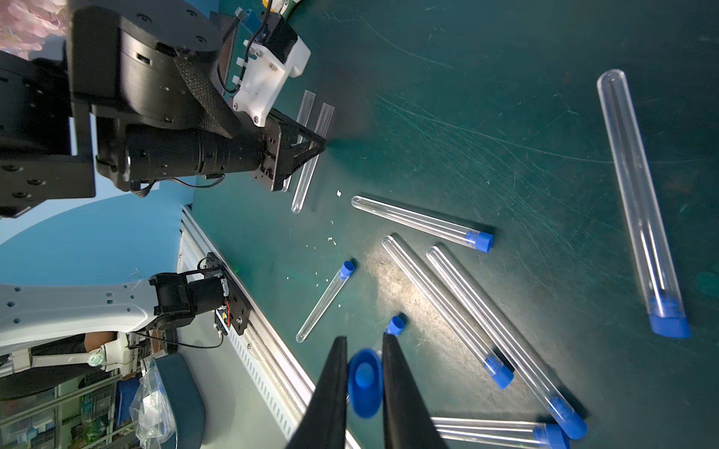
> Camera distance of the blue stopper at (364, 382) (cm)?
~7.6 centimeters.
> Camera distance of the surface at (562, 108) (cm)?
~19.1 centimeters.
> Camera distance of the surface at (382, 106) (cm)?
~29.2 centimeters.
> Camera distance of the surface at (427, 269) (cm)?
~25.9 centimeters.
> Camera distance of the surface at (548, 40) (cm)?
~19.7 centimeters.
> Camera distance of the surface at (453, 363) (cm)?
~24.5 centimeters.
